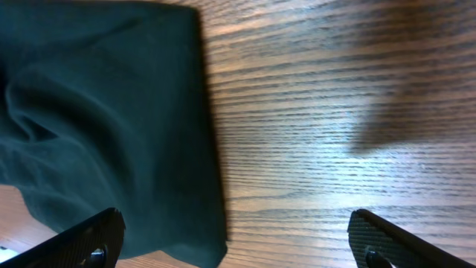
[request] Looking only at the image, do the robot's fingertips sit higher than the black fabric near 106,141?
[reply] no
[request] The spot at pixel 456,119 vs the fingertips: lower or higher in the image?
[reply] higher
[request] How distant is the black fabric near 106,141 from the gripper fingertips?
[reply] 4 in
